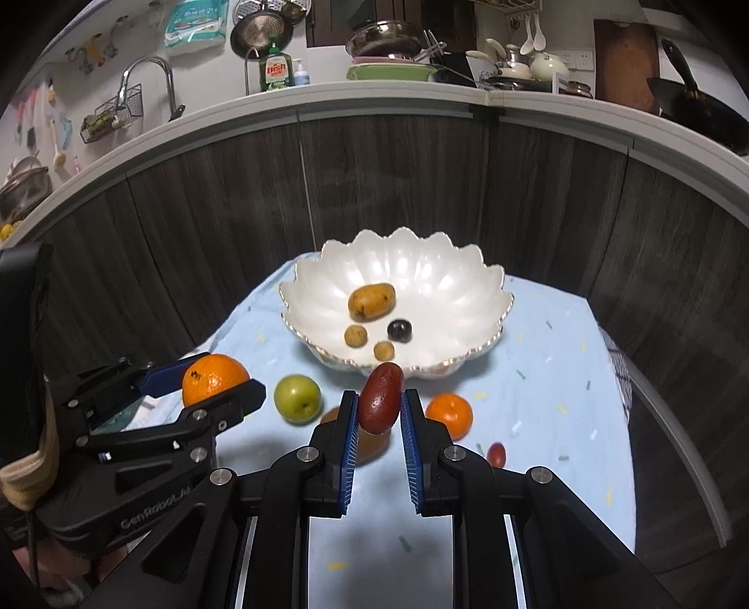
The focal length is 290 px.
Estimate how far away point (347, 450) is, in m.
0.084
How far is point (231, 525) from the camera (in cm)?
5.2
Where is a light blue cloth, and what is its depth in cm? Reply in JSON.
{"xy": [542, 394], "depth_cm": 28.0}
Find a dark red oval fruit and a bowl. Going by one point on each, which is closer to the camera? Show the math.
Dark red oval fruit: at (378, 409), depth ≈ 11.1 cm
Bowl: at (453, 301), depth ≈ 40.0 cm
Comparison: 11.1 < 40.0
Closer: dark red oval fruit
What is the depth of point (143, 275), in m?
0.518
